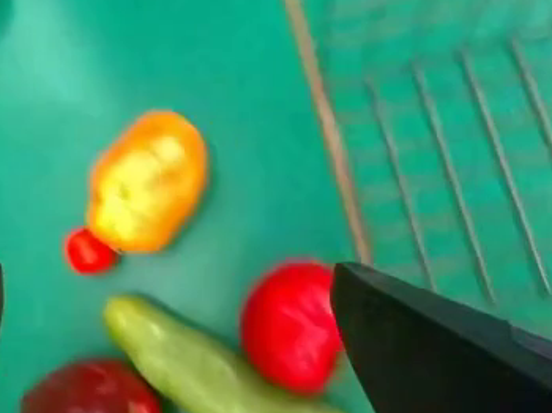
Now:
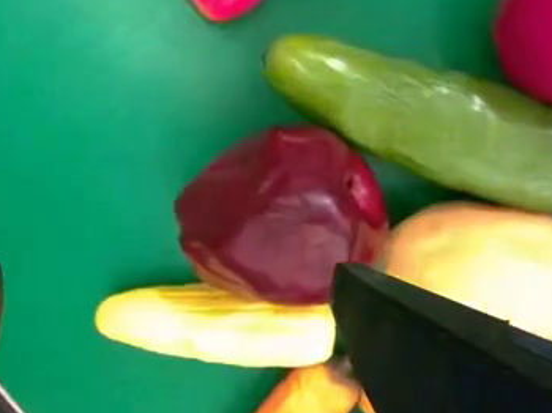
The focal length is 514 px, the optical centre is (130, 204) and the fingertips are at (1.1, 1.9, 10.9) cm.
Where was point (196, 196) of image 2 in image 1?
[33, 396]
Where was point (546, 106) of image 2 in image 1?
[269, 381]
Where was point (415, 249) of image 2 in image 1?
out of view
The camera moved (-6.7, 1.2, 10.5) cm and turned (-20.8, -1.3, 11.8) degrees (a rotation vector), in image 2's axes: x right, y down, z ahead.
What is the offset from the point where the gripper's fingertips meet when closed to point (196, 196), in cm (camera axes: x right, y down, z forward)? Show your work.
Match in image 1: (33, 396)
Lens distortion: small
Without the rotation = (33, 396) rotated by (20.8, 1.3, -11.8) degrees = (71, 215)
Disparity in x = 71 - 196 = -125 px
Pixels from centre = 71 - 130 = -59 px
Depth = (focal length * move right - pixels from centre * move ahead) / disparity = (514 * (-6.7) - (-59) * 10.5) / (-125) = (-3443.8 - (-619.5)) / (-125) = -2824.3 / (-125) = 22.6 cm
Right of the camera = (x - centre x) * depth / focal length = (196 - 130) * 22.6 / 514 = 2.9 cm
Down from the camera = (y - centre y) * depth / focal length = (196 - 204) * 22.6 / 514 = -0.4 cm
Offset = (right, down, depth) - fingertips = (2.9, -0.4, 22.6) - (1.1, 1.9, 10.9) = (1.8, -2.3, 11.7) cm
Between the fingers? no
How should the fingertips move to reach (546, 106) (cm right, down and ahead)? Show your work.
Match in image 1: (269, 381)
Lens distortion: small
Without the rotation = (269, 381) rotated by (20.8, 1.3, -11.8) degrees = (288, 158)
Disparity in x = 288 - 546 = -258 px
Pixels from centre = 288 - 130 = 158 px
Depth = (focal length * move right - pixels from centre * move ahead) / disparity = (514 * (-6.7) - 158 * 10.5) / (-258) = (-3443.8 - 1659) / (-258) = -5102.8 / (-258) = 19.8 cm
Right of the camera: about 16.3 cm
Down from the camera: about -3.9 cm
Offset = (right, down, depth) - fingertips = (16.3, -3.9, 19.8) - (1.1, 1.9, 10.9) = (15.2, -5.8, 8.9) cm
Between the fingers? no
